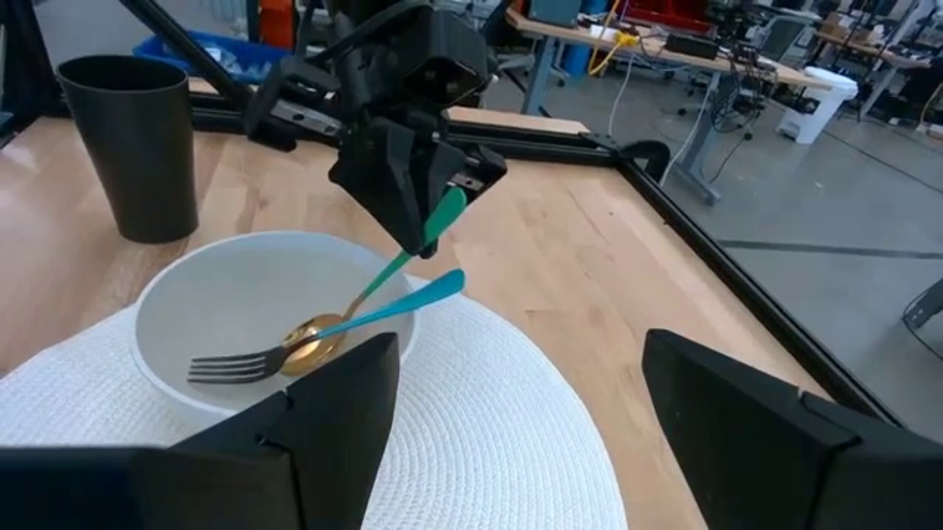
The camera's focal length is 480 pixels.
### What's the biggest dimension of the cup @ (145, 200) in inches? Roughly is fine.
6 inches

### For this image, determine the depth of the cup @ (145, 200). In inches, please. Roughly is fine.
14 inches

